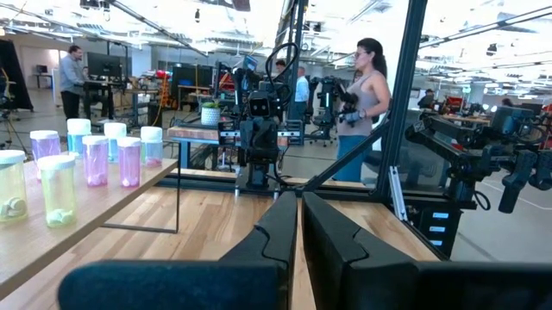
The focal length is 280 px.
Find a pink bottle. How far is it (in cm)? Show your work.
Location: (129, 143)
Endpoints: (129, 137), (129, 186)
Apparent size = 186 - 137 = 49 px
Physical size ~ 6.2 cm
Depth = focal length * physical size / apparent size = 280 * 6.2 / 49 = 35.4 cm
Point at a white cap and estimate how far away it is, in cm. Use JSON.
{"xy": [58, 162], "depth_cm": 24.8}
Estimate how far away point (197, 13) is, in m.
4.139
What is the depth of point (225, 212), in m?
0.646
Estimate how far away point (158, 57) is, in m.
4.401
